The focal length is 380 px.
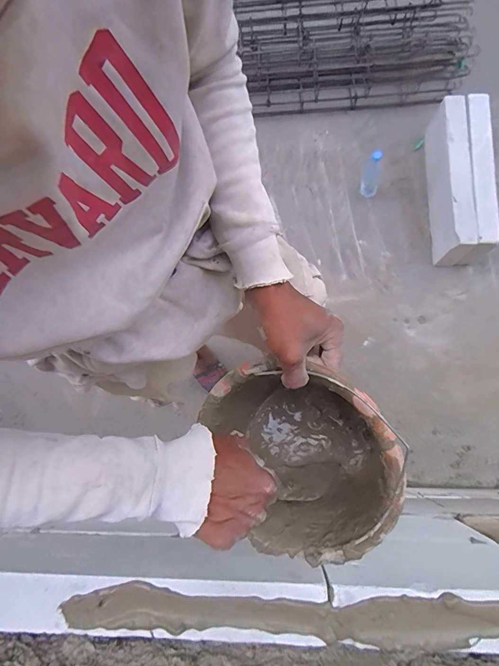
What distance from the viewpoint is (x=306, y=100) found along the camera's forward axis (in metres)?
1.64

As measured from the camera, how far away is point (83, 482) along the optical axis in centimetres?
32.7

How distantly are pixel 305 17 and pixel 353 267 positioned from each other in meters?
0.99

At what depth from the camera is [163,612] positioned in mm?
526

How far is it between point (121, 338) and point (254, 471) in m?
0.21

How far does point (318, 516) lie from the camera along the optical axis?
50.5 cm

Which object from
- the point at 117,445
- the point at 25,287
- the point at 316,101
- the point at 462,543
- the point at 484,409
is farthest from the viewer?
the point at 316,101

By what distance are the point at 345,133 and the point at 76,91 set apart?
65.82 inches

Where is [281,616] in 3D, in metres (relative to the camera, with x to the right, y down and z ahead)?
(0.044, 0.391, 0.520)

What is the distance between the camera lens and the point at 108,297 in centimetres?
34.4

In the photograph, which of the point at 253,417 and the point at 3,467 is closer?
the point at 3,467

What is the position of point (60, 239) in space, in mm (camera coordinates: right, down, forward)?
(-135, -67, 270)

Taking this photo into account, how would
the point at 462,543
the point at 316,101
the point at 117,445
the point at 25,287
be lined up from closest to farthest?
the point at 25,287, the point at 117,445, the point at 462,543, the point at 316,101

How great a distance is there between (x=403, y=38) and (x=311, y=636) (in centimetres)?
198.6

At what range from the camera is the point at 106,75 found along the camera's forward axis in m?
0.22

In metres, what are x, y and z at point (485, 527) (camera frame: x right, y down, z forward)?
(0.501, 0.415, 0.802)

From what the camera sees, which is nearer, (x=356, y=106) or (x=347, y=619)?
(x=347, y=619)

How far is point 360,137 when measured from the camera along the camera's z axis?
5.236ft

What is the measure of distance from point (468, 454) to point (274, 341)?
1299mm

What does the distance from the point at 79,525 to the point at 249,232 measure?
0.74 metres

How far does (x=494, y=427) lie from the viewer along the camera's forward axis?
137.3 cm

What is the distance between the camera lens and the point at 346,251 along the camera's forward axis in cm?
152.7

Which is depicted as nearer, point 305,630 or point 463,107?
point 305,630
